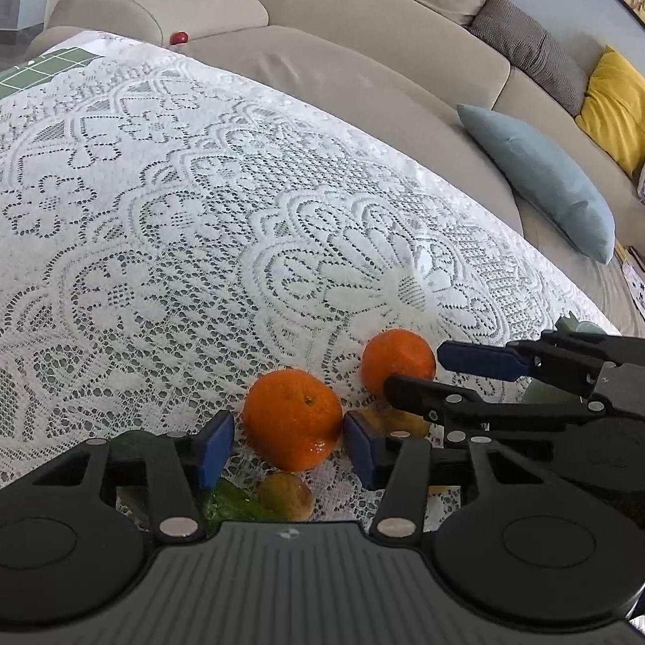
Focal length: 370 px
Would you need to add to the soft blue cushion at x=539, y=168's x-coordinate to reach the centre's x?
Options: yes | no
no
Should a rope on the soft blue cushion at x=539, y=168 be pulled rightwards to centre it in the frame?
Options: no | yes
no
